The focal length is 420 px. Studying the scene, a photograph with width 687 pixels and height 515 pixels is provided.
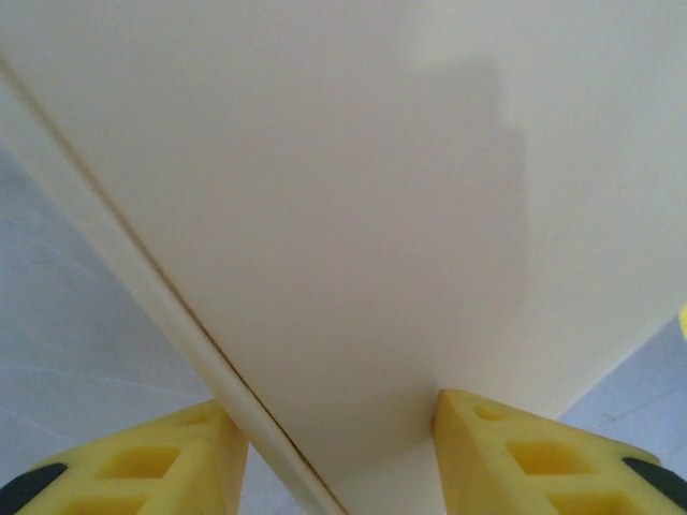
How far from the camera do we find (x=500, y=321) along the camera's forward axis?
4.17 inches

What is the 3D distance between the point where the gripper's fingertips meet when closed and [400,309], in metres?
0.027

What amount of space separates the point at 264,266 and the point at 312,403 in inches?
1.28

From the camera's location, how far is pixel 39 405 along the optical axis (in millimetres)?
100

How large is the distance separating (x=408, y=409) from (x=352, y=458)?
0.057 feet

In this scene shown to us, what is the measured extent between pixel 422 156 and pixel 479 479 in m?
0.062

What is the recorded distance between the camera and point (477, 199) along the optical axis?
0.096 m

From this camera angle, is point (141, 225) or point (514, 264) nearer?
point (141, 225)

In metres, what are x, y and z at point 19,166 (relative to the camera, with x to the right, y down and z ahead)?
(-0.069, -0.020, 0.090)

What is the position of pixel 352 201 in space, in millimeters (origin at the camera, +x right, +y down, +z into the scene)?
(3, -12, 87)

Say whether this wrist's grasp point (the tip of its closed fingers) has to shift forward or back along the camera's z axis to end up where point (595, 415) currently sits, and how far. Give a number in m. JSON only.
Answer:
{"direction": "forward", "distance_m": 0.076}

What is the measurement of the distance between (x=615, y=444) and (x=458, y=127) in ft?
0.216

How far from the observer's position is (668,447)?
190mm

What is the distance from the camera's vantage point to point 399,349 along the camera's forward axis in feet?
0.317

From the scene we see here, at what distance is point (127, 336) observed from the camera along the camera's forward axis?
0.341ft

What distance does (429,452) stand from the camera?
0.107 meters

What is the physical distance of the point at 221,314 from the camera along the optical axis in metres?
0.081

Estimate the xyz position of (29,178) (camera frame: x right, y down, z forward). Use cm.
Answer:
(-6.7, -1.8, 9.1)

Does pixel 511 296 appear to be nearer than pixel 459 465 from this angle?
No

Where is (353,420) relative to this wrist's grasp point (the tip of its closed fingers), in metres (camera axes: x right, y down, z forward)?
(0.003, 0.002, 0.003)

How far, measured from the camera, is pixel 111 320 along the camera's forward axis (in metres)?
0.102

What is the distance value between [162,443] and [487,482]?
5.3 cm

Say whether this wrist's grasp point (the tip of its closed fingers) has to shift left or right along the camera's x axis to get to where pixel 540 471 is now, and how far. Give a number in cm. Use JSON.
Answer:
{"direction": "right", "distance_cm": 3.4}

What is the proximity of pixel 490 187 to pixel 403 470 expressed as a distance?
72mm

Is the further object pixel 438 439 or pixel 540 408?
pixel 540 408
